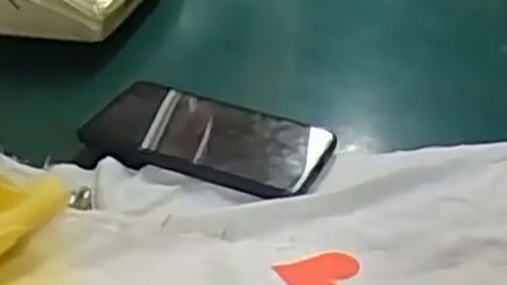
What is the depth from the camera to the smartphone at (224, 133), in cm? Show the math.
Opposite edges: (96, 113), (319, 173)
Real size parallel to the image plane ≈ 15.8 cm
Apparent size = √((319 − 96)² + (173 − 113)²) = 231 px
Focal length ≈ 780 px
Depth = focal length × real size ÷ apparent size = 780 × 15.8 ÷ 231 = 53.4 cm
